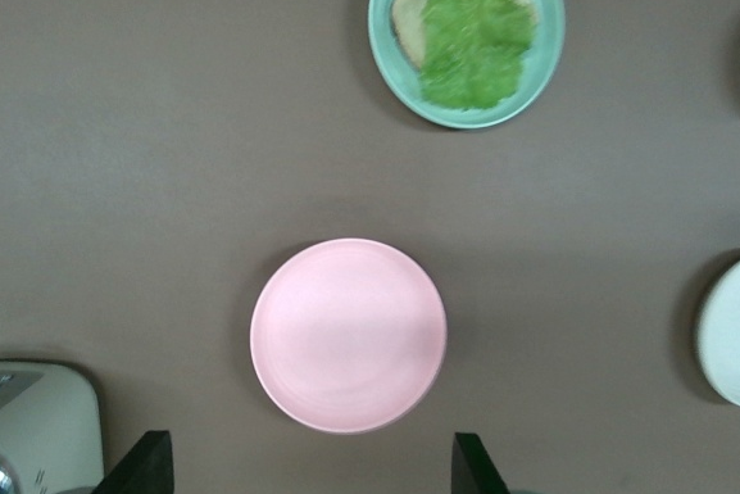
Prompt: Is the plate at column 348, row 327 located at the right of the gripper, in this picture? Answer in JSON.
Response: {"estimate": true}

Prompt: From the tips of the fingers, how far forward along the approach axis is the plate at column 348, row 327? Answer in cm. Answer in JSON.
Response: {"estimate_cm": 35.7}

